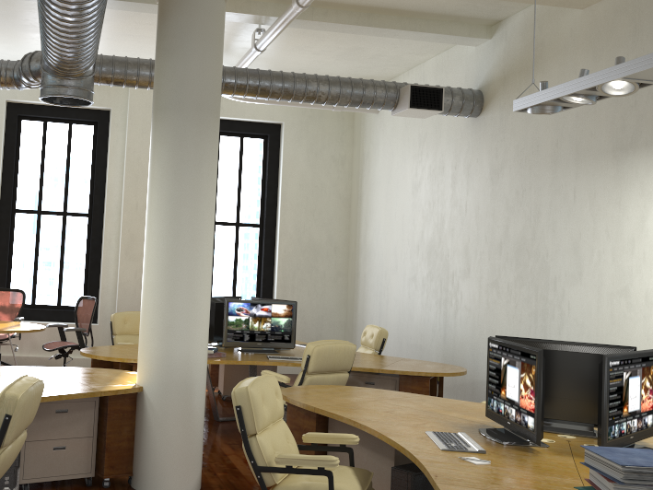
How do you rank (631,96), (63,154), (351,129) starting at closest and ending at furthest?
(631,96), (351,129), (63,154)

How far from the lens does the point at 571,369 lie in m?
5.36

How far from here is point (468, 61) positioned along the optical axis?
9.81 meters

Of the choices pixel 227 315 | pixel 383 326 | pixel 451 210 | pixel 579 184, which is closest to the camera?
pixel 579 184

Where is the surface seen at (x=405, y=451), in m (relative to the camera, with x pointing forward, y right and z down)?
(4.47, 0.40, 1.08)

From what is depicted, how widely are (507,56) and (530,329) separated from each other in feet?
9.47

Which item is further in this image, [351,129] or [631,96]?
[351,129]

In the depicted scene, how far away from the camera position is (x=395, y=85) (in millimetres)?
9139

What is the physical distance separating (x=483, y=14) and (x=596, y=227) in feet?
9.08

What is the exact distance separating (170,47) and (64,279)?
13742 millimetres

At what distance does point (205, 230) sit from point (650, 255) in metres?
3.50

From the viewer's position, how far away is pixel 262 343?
8.75m

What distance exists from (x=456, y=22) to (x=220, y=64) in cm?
399

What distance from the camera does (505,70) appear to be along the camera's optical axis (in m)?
9.03

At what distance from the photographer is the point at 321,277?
13138 mm

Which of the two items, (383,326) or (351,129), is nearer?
(383,326)

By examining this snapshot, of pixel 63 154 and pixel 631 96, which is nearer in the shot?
pixel 631 96

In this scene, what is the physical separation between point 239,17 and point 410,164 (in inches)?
141

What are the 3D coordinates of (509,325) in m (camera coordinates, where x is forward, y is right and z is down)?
(8.74, 1.82, 0.81)

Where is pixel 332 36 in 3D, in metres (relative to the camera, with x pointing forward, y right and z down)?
(9.80, 0.06, -2.49)

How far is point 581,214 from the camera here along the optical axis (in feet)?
25.3

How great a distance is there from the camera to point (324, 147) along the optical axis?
1318cm

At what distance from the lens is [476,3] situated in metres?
8.55
